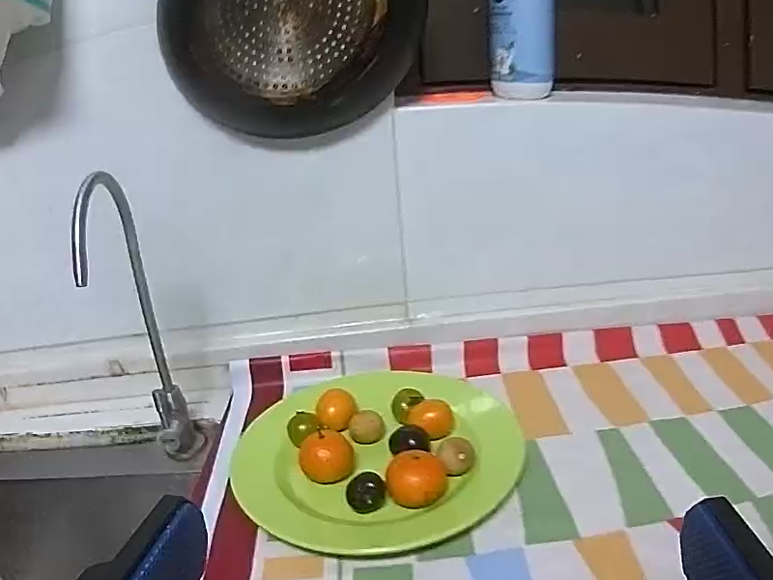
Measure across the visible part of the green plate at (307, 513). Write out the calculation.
Real size ≈ 21.5 cm
Opposite edges: (232, 470), (524, 457)
Size in pixels = √((524 − 232)² + (470 − 457)²) = 292 px
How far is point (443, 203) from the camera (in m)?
0.539
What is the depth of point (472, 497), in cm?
38.8
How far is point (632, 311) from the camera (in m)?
0.597
